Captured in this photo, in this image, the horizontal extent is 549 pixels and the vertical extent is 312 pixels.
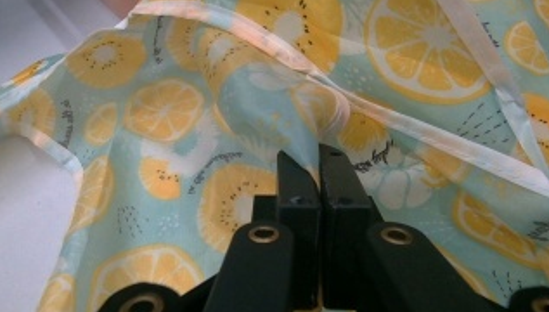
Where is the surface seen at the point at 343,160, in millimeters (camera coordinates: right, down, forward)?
(17, 1, 95)

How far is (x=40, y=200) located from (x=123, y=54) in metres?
0.09

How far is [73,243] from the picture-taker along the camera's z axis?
169 millimetres

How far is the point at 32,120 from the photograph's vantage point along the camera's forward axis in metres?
0.21

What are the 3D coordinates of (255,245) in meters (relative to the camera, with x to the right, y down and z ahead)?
(-0.003, 0.016, 0.069)

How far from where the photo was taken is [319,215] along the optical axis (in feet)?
0.26

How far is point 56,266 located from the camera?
0.546 feet

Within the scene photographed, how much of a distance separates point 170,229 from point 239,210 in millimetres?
35

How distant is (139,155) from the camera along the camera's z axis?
0.20 m

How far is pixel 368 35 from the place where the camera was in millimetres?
162

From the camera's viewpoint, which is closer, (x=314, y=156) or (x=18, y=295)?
(x=314, y=156)

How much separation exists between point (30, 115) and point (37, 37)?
10.8 cm

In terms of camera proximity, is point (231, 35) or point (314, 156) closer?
point (314, 156)

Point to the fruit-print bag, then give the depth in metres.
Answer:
(423, 49), 0.162 metres

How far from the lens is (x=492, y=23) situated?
21.7 centimetres

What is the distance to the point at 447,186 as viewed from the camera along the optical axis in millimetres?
166

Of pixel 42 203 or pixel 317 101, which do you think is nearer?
pixel 317 101

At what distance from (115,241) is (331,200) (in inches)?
5.20
